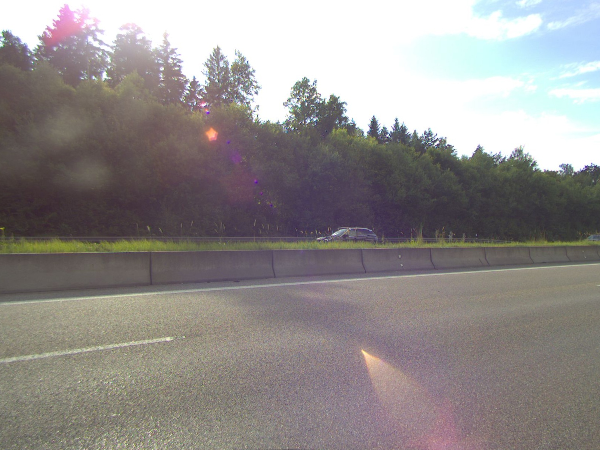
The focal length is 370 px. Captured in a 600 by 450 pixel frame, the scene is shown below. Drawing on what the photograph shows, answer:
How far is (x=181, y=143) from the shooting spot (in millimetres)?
30233

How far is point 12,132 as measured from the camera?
79.9ft

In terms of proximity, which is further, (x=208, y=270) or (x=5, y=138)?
(x=5, y=138)

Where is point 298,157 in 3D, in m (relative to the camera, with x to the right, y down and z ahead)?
(-0.22, -6.56, 37.51)

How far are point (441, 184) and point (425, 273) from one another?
38.3 meters

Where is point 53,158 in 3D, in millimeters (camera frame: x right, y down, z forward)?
(-17776, -4571, 26045)

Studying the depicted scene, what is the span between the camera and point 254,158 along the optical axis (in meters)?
34.5

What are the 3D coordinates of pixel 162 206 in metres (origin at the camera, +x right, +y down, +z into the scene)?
(-11.17, -1.43, 29.54)

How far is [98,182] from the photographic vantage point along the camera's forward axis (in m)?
26.4

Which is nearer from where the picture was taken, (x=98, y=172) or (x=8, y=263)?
(x=8, y=263)

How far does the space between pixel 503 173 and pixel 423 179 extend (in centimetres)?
2116

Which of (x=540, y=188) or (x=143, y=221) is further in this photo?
(x=540, y=188)

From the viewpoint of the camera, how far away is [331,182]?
38.3 meters

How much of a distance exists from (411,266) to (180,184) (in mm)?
21617

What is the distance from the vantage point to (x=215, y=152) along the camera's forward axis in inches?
1292

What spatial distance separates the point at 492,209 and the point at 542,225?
14.6 meters

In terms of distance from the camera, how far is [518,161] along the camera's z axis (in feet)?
200

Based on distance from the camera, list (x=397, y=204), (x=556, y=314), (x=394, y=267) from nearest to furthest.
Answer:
(x=556, y=314), (x=394, y=267), (x=397, y=204)

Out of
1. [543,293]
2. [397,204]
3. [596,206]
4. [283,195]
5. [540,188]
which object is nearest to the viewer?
[543,293]

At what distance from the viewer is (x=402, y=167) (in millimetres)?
44940

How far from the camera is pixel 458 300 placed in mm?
7604

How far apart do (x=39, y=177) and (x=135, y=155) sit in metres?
9.44

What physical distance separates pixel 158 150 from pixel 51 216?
8.98 metres
